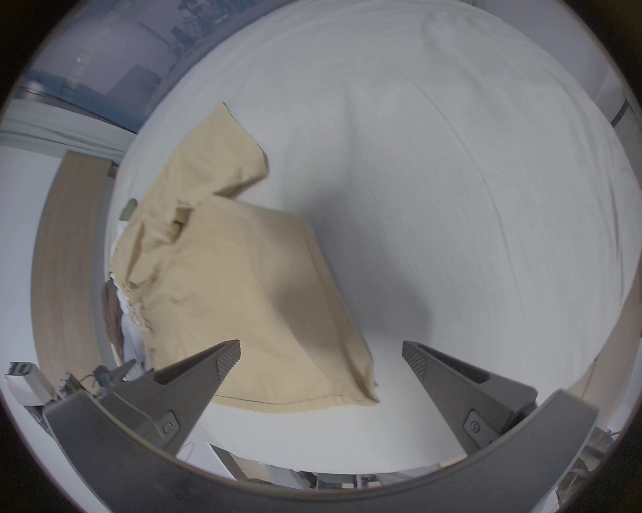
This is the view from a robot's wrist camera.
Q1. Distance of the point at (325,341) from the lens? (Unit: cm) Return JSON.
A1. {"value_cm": 12.1}

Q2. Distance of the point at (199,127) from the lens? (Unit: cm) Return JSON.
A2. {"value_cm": 22.2}

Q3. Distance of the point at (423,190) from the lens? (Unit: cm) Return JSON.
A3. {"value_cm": 10.0}

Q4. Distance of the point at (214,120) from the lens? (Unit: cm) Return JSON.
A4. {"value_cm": 20.9}

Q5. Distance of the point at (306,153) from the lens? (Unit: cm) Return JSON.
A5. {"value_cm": 14.0}

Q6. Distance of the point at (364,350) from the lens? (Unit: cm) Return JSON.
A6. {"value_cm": 11.0}

